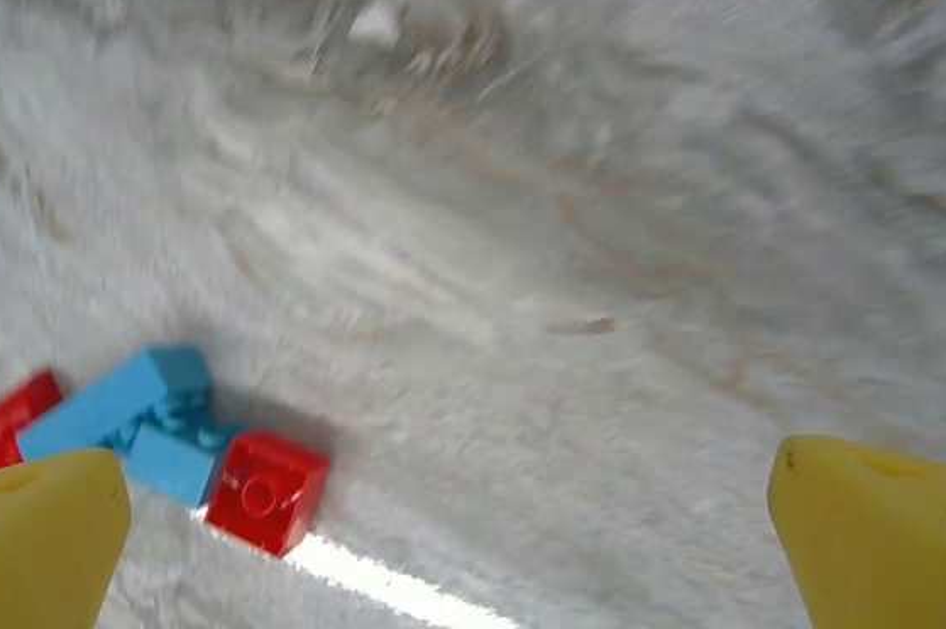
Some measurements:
If a pointer moved straight across the picture from left to right, would it pass the red lego seen at (x=271, y=484) before the light-blue brick seen at (x=105, y=413)?
a. yes b. no
b. no
Suppose a light puff of air blows the light-blue brick seen at (x=105, y=413) slightly toward the camera's left. Do the light-blue brick seen at (x=105, y=413) and the red lego seen at (x=271, y=484) end up further apart or closer together?
a. further apart b. closer together
a. further apart
